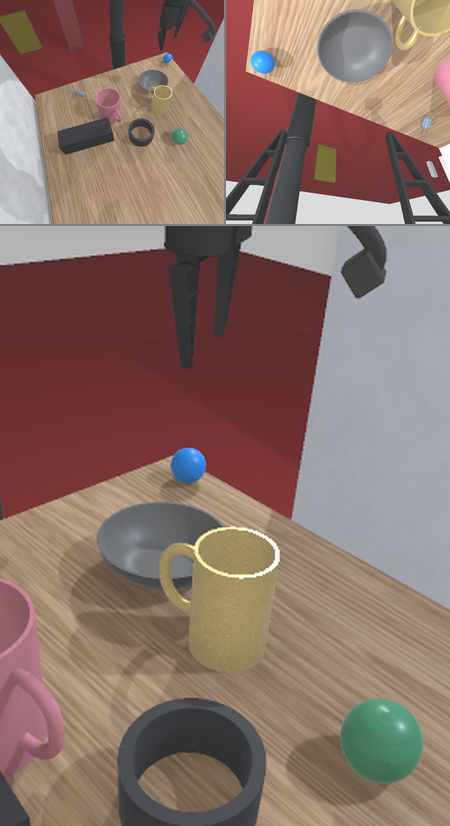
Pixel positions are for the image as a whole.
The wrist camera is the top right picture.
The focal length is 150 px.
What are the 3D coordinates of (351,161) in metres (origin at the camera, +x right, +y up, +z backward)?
(0.235, -0.868, -2.616)

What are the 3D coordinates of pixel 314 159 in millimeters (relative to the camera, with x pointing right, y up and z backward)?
(-407, -821, -2582)

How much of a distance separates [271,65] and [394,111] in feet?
1.088

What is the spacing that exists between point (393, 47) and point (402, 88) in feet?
0.367

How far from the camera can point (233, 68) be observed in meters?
1.252

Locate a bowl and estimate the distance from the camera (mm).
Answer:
(354,45), 285 mm

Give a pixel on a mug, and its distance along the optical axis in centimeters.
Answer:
(430, 17), 19.9 centimeters

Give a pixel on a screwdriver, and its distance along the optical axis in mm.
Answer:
[426,123], 433 mm

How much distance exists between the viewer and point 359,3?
238 millimetres

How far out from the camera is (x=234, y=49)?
1.130 metres

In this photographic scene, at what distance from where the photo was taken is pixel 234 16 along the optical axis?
3.165 ft

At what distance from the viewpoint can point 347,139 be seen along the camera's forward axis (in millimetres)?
2057

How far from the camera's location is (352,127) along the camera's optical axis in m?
1.848

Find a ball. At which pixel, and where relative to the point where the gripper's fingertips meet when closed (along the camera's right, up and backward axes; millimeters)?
[263, 62], offset (-136, 109, -151)

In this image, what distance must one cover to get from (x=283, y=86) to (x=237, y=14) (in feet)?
1.941

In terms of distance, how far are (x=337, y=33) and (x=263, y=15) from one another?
4.95 inches

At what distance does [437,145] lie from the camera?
572 millimetres

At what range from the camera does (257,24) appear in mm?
265
